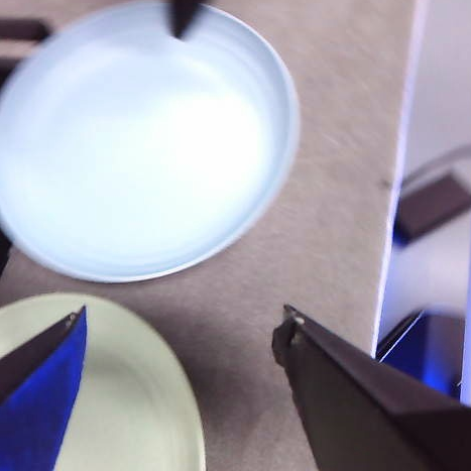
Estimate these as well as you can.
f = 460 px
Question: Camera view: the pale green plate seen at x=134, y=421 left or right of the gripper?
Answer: left

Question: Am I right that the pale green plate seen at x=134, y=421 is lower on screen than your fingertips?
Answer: yes

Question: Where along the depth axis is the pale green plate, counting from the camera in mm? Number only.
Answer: 283

